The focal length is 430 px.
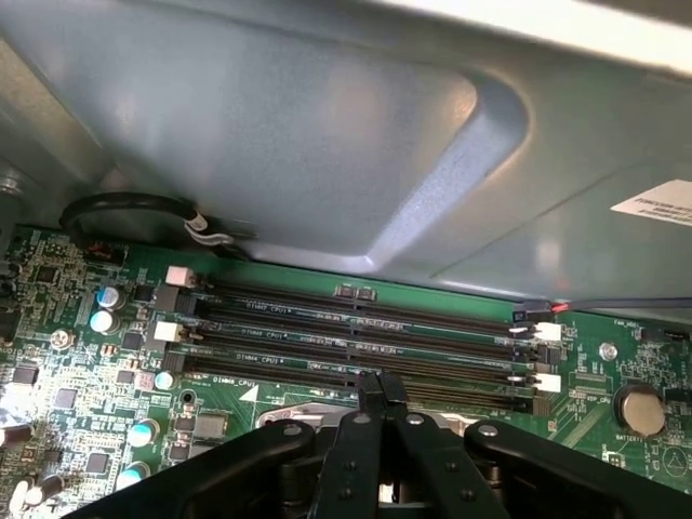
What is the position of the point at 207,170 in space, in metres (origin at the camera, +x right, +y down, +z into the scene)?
(-0.035, -0.024, 0.109)

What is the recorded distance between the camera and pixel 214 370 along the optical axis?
163mm

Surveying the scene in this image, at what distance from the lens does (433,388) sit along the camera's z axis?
173 millimetres

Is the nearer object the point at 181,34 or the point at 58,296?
the point at 181,34

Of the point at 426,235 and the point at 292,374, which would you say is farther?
the point at 292,374

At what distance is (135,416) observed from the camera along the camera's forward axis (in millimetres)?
157

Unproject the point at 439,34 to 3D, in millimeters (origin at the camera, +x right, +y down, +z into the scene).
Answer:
(12, -29, 54)

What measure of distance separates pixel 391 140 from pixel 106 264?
0.447 feet

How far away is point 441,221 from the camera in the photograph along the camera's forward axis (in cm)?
11.2

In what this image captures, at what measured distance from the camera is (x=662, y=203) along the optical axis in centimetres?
8.7

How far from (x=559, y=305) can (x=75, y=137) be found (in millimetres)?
179

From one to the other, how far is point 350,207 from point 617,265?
0.277 feet

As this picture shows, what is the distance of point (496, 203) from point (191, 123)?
6.9 cm

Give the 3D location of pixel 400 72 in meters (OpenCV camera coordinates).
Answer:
(0.008, -0.029, 0.064)

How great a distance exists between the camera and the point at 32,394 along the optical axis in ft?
0.505

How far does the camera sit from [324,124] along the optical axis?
0.268 feet

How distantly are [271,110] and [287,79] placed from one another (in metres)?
0.011

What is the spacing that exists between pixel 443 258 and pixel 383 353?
0.169 ft

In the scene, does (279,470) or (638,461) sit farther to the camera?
(638,461)

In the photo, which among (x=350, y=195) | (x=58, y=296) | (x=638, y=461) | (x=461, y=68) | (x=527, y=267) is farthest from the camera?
(x=638, y=461)

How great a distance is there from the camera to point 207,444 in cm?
15.4

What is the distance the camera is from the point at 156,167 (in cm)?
11.0

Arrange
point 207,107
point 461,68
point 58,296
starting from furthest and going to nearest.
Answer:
1. point 58,296
2. point 207,107
3. point 461,68
